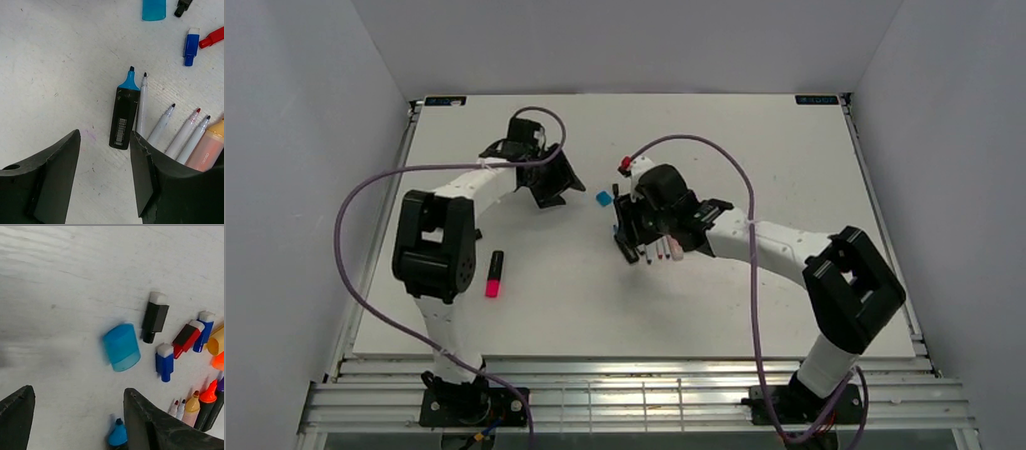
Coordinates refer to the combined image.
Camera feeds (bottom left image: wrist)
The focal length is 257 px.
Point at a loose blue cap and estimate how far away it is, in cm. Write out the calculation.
Location: (121, 346)
Endpoints: (115, 326), (126, 369)
Apparent size = √((126 - 115)² + (369 - 326)²) = 44 px
True size ≈ 3.6 cm
Depth = focal length · true size / apparent size = 257 · 3.6 / 44 = 21.0 cm
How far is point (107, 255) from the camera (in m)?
0.167
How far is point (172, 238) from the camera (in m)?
0.188
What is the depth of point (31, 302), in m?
0.154
